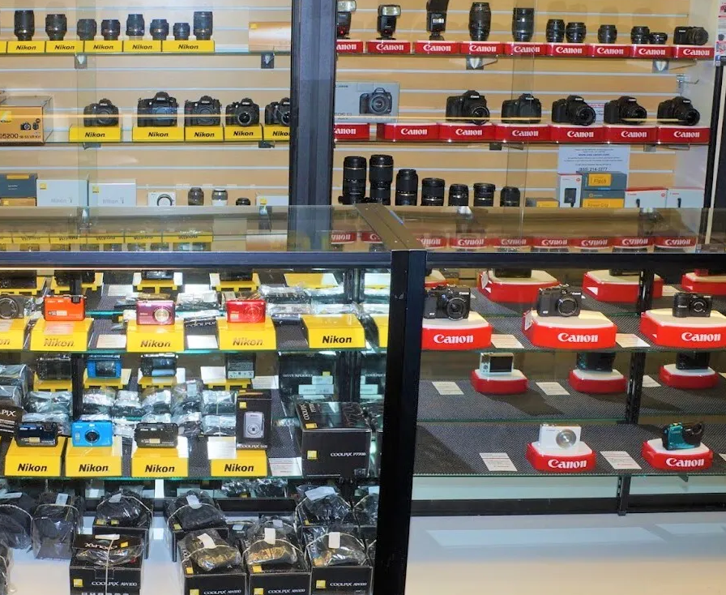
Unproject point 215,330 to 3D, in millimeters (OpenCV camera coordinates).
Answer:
(-396, 88, 2753)

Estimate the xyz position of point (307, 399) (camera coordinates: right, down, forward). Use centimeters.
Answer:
(-16, 30, 302)

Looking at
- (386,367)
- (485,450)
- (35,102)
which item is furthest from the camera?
(35,102)

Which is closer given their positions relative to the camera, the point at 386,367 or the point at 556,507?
the point at 386,367

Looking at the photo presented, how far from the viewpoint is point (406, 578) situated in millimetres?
2857

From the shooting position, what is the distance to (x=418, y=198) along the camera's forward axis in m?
4.59

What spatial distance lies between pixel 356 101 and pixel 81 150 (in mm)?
1256

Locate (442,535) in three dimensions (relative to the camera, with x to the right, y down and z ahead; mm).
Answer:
(245, 732, 3195)

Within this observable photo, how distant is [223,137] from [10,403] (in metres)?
1.92

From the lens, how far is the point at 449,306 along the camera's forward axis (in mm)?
2865

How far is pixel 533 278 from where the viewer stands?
3.11 meters

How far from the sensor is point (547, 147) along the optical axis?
4.80 meters

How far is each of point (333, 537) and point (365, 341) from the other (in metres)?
0.56

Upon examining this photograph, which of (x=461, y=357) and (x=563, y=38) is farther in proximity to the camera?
(x=563, y=38)

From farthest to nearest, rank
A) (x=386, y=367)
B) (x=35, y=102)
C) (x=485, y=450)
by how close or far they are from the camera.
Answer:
(x=35, y=102) → (x=485, y=450) → (x=386, y=367)

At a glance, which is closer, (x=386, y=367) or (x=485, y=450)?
(x=386, y=367)

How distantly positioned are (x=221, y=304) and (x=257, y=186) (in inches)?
77.9

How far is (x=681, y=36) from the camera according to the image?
468cm

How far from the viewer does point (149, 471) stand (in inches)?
110

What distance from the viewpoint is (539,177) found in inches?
192

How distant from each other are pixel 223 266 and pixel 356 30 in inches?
94.2

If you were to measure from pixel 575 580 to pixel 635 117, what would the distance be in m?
2.42

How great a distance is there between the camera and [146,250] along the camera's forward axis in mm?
2500
